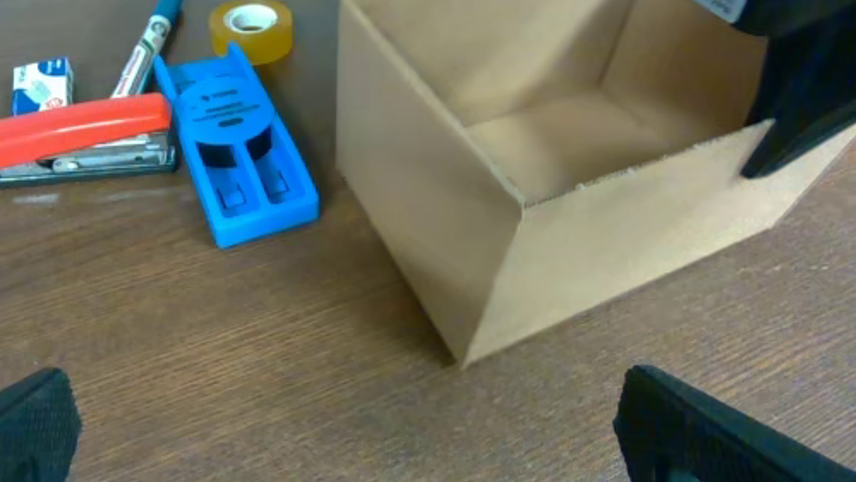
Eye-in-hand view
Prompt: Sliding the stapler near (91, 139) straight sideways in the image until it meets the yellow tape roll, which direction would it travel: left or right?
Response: right

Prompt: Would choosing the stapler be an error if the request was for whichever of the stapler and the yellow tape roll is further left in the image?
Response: no

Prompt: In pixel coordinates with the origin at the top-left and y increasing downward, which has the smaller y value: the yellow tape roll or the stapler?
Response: the yellow tape roll

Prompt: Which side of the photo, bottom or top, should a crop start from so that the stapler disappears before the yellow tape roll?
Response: bottom

